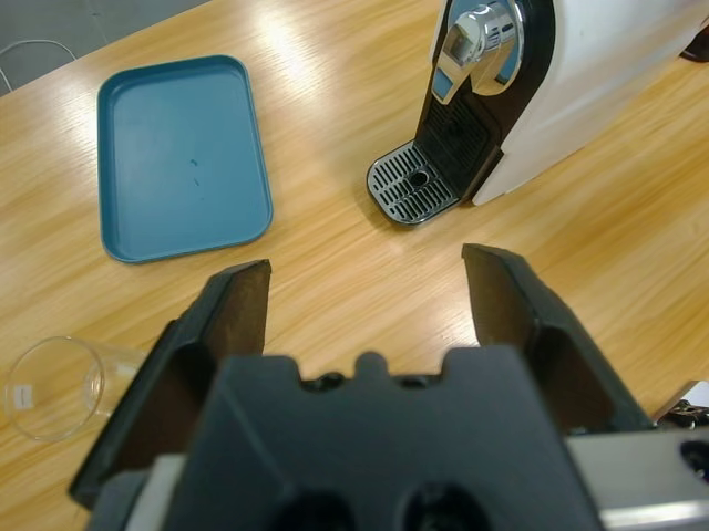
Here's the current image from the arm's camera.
What's the depth to the surface at (x=657, y=128)? Roughly is fine. Reply in plain English. Answer: It's roughly 39 cm from the lens.
What's the depth to the surface at (x=316, y=355)? Roughly is fine. Reply in plain English. Answer: It's roughly 31 cm from the lens.
What's the depth to the surface at (x=320, y=142)? Roughly is fine. Reply in plain English. Answer: It's roughly 37 cm from the lens.
What's the depth to the surface at (x=230, y=17)? Roughly is fine. Reply in plain English. Answer: It's roughly 40 cm from the lens.
What's the depth to the surface at (x=17, y=58)? Roughly is fine. Reply in plain English. Answer: It's roughly 125 cm from the lens.
What's the depth to the surface at (x=480, y=510)? Roughly is fine. Reply in plain English. Answer: It's roughly 4 cm from the lens.
Judging from the image, how far is the surface at (x=230, y=17) from the surface at (x=316, y=355)? Roughly is fine. Reply in plain English. Answer: They're about 43 cm apart.
Could you estimate how far the surface at (x=73, y=122) is from the camera? Roughly is fine. Reply in plain English. Answer: About 36 cm.
